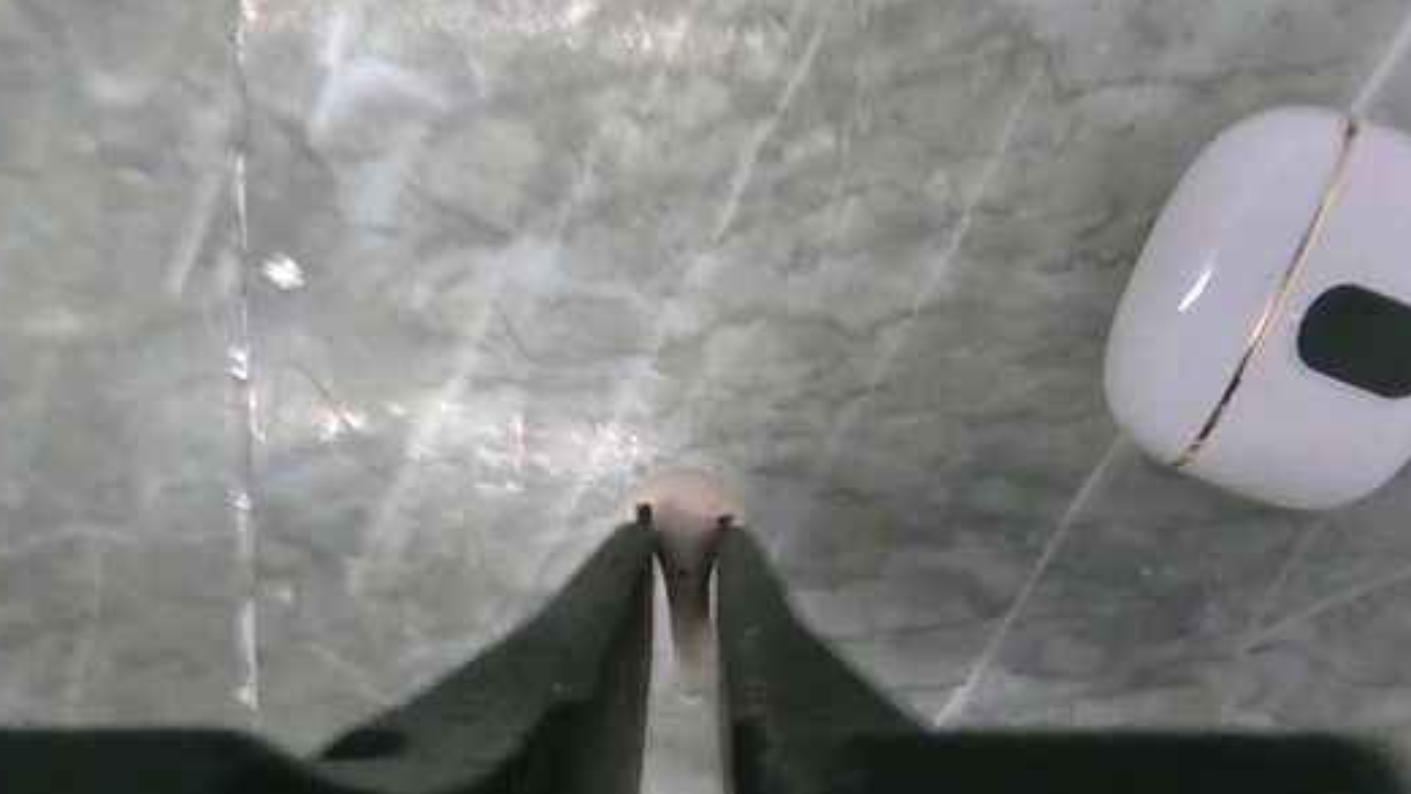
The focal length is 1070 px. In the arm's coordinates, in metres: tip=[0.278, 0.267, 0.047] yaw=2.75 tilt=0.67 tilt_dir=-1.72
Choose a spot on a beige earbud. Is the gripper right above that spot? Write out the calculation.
Beige earbud: pixel (686, 502)
Going straight down, the gripper lands at: (707, 513)
Offset right in the image: about -0.006 m
Offset up in the image: about -0.002 m
Image right, in the arm's axes = (cos(yaw), sin(yaw)) = (cos(2.75), sin(2.75)) = (-0.924, 0.382)
Image up, in the arm's axes = (-sin(yaw), cos(yaw)) = (-0.382, -0.924)
Move = offset right * image right + offset up * image up = -0.006 * (-0.924, 0.382) + (-0.002) * (-0.382, -0.924) = (0.006, 0.000) m
Goal = tip + move = (0.278, 0.267) + (0.006, 0.000) = (0.284, 0.267) m
Length of the move = sqrt(0.006^2 + 0.000^2) = 0.006 m
Lined up (within 0.02 m)? 0.006 < 0.02, so yes
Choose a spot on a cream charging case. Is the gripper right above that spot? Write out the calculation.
Cream charging case: pixel (1325, 272)
Going straight down, the gripper lands at: (707, 513)
Offset right in the image: about 0.083 m
Offset up in the image: about 0.038 m
Image right, in the arm's axes = (cos(yaw), sin(yaw)) = (cos(2.75), sin(2.75)) = (-0.924, 0.382)
Image up, in the arm's axes = (-sin(yaw), cos(yaw)) = (-0.382, -0.924)
Move = offset right * image right + offset up * image up = 0.083 * (-0.924, 0.382) + 0.038 * (-0.382, -0.924) = (-0.091, -0.003) m
Goal = tip + move = (0.278, 0.267) + (-0.091, -0.003) = (0.187, 0.264) m
Length of the move = sqrt((-0.091)^2 + (-0.003)^2) = 0.091 m
Lined up (within 0.02 m)? 0.091 >= 0.02, so no
